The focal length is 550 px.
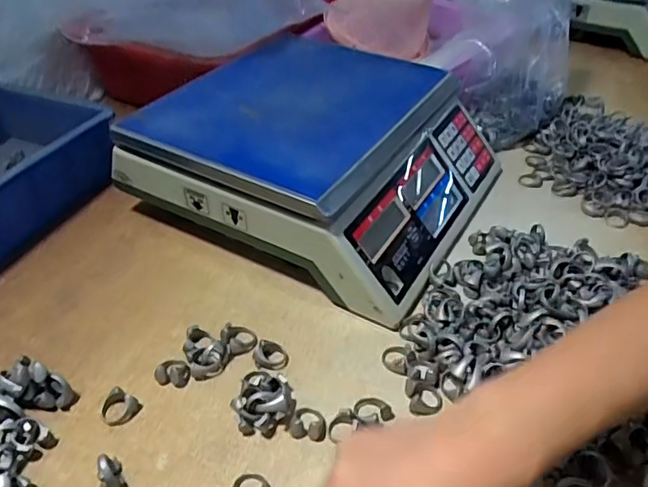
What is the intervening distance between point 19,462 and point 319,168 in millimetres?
293

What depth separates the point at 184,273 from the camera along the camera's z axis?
49.6 centimetres

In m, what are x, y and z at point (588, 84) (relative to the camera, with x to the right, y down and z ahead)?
(0.382, -0.230, 0.794)

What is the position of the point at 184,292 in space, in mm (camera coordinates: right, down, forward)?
(-121, 42, 476)

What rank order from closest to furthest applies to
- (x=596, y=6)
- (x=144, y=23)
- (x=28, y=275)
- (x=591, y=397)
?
(x=591, y=397) < (x=28, y=275) < (x=144, y=23) < (x=596, y=6)

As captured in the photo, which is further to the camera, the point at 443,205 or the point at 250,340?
the point at 443,205

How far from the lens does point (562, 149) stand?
64.4 centimetres

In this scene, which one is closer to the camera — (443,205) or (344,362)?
(344,362)

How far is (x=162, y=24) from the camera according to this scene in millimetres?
603

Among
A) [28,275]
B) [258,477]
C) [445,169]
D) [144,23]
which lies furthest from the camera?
[144,23]

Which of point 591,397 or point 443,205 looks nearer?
point 591,397

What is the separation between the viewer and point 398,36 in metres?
0.77

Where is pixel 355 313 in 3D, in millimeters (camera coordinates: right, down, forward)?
(26, 57, 454)

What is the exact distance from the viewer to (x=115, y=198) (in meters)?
0.58

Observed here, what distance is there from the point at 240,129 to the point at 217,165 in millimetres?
54

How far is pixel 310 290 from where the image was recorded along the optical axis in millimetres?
480

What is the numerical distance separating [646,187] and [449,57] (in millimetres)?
299

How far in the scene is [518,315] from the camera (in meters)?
0.44

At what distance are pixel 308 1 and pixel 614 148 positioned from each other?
382mm

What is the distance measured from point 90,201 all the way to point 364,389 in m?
0.36

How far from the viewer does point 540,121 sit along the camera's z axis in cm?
69.1

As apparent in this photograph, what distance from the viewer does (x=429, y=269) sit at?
48.3 cm

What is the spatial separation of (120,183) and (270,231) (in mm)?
173
